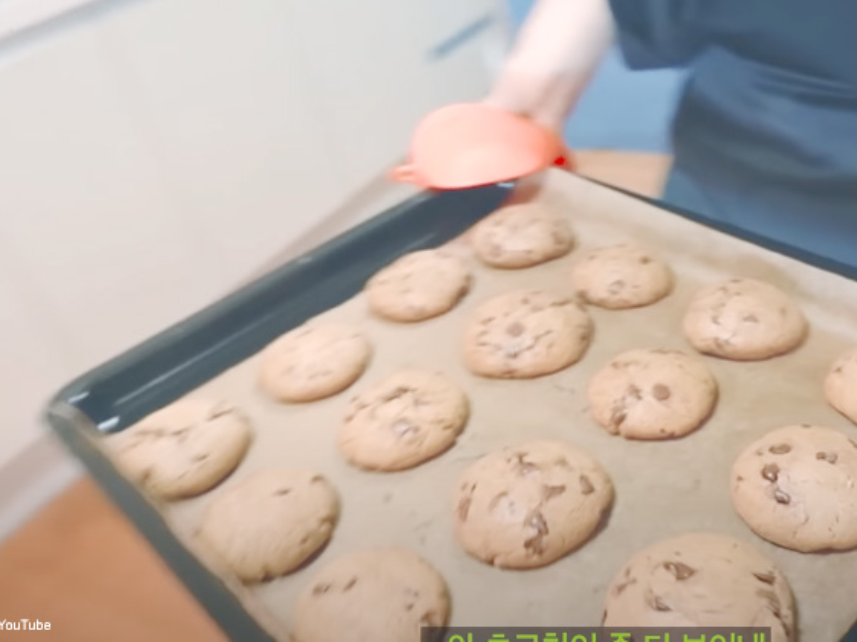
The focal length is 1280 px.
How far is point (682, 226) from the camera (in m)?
0.726
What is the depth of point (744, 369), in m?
0.663
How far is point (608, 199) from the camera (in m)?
0.764
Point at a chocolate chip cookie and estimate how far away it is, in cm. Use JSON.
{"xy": [530, 503], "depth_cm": 58.4}
